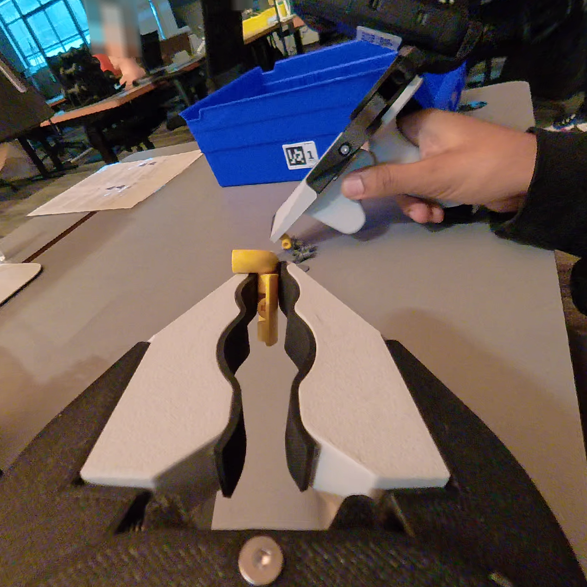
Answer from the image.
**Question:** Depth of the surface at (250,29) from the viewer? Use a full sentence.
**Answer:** The distance between the lens and the surface at (250,29) is 144.1 in.

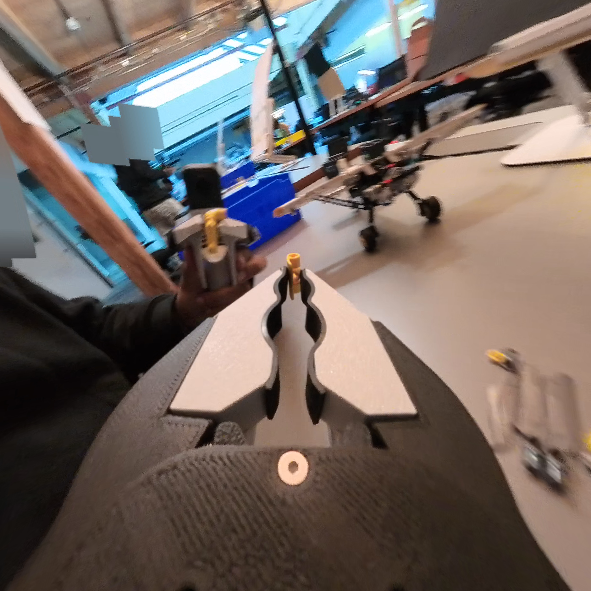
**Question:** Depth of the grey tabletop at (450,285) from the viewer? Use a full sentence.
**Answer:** The distance between the lens and the grey tabletop at (450,285) is 9.2 in.

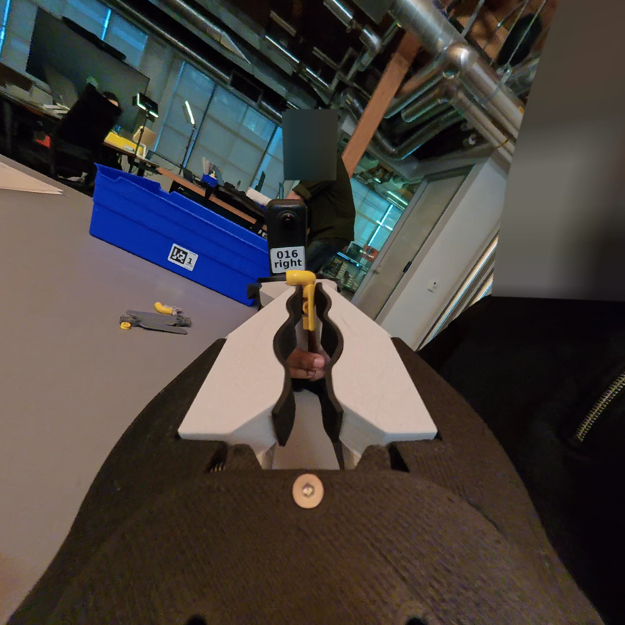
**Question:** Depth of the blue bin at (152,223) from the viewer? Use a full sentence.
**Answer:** The distance between the lens and the blue bin at (152,223) is 15.7 in.

